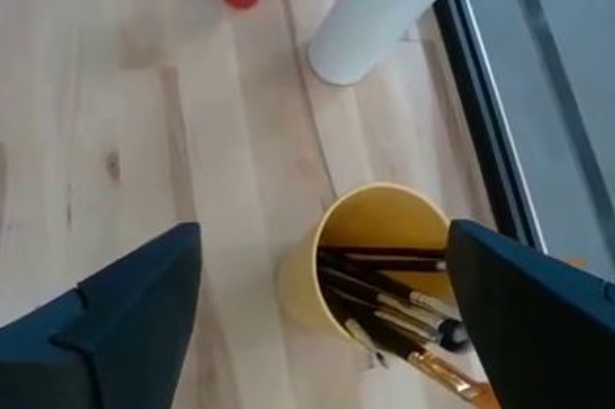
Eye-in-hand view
Operator: What is the distance that the fingertips are from the yellow cup seen at (386, 215)? (Unit: cm) Tell me briefly.
Robot: approx 17.0 centimeters
